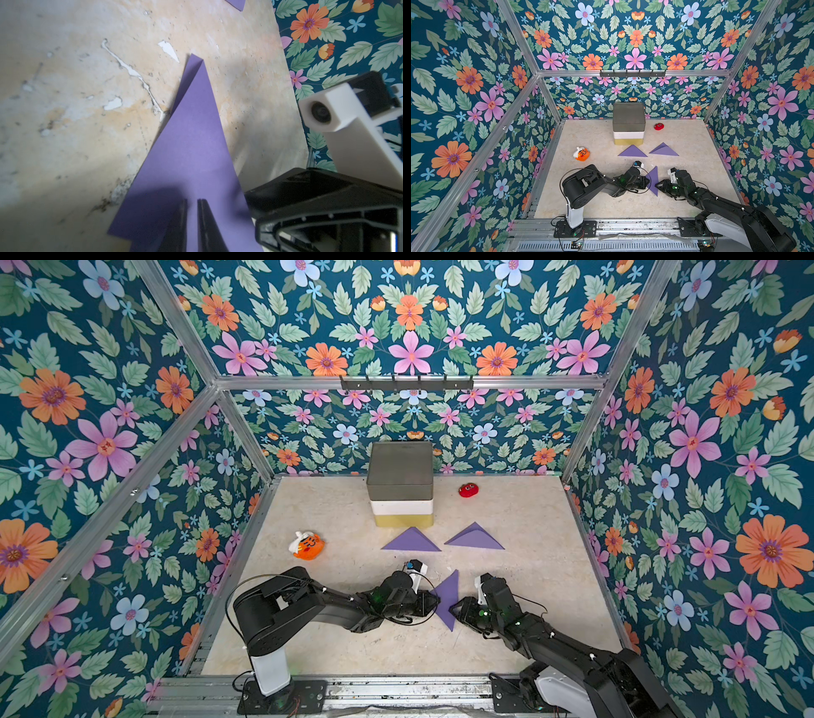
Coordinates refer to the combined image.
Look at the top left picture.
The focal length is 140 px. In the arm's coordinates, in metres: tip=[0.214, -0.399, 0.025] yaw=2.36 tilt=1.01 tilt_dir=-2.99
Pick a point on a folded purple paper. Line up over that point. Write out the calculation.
Folded purple paper: pixel (191, 135)
Spot straight below the gripper: (189, 204)
Offset right in the image ≈ 0.002 m
Offset up in the image ≈ 0.048 m
Image right, in the arm's axes = (cos(yaw), sin(yaw)) = (cos(2.36), sin(2.36)) = (-0.710, 0.704)
Image up, in the arm's axes = (-sin(yaw), cos(yaw)) = (-0.704, -0.710)
Move = offset right * image right + offset up * image up = 0.002 * (-0.710, 0.704) + 0.048 * (-0.704, -0.710) = (-0.035, -0.033) m
Goal = tip + move = (0.214, -0.399) + (-0.035, -0.033) = (0.179, -0.432) m
Length of the move = sqrt((-0.035)^2 + (-0.033)^2) = 0.048 m
Already lined up (within 0.02 m)? 0.048 >= 0.02, so no
